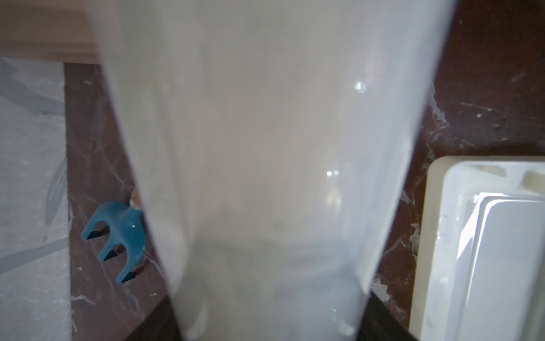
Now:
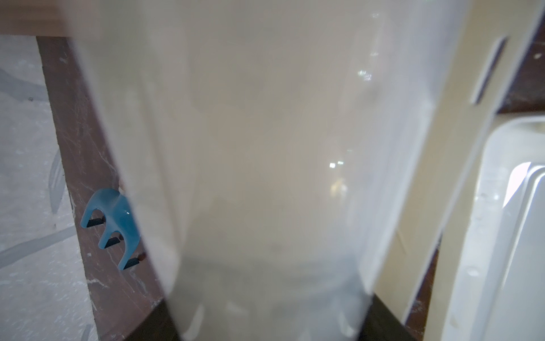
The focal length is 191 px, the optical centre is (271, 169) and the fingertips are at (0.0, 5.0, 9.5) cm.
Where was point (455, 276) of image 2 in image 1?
[428, 283]
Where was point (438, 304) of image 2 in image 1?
[417, 310]
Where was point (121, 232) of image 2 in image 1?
[125, 244]
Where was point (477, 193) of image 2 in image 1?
[441, 214]
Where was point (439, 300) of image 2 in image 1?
[417, 306]
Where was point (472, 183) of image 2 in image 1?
[436, 206]
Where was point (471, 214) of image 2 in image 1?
[437, 231]
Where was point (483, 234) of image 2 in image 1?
[448, 248]
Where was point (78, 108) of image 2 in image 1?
[94, 125]
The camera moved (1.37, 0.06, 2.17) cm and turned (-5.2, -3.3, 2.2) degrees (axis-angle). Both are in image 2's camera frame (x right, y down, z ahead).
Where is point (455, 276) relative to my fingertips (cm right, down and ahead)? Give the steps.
Same point in image 1: (428, 283)
Lens distortion: small
Without the rotation = (428, 283) rotated by (5.2, 3.3, -2.2) degrees = (443, 259)
Parallax in y = 259 − 276 = -17 px
Pixels from centre = 259 − 169 = 90 px
Depth = (focal length × move down − pixels from centre × move ahead) / parallax = (191 × 0.06 − 90 × 2.17) / (-17) = (11.46 − 195.3) / (-17) = -183.84 / (-17) = 10.8 cm
Right of the camera ≈ 10.5 cm
Down from the camera ≈ 5.7 cm
Offset = (right, down, depth) − fingertips = (10.5, 5.7, 10.8) − (0.0, 5.0, 9.5) = (10.5, 0.7, 1.3) cm
Between the fingers? no
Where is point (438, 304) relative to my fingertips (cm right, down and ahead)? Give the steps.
Same point in image 1: (417, 310)
Lens distortion: small, but non-square pixels can throw off triangulation
Depth by eye ≈ 10.9 cm
Right of the camera ≈ 9.6 cm
Down from the camera ≈ 7.2 cm
Offset = (right, down, depth) − fingertips = (9.6, 7.2, 10.9) − (0.0, 5.0, 9.5) = (9.6, 2.2, 1.4) cm
Between the fingers? no
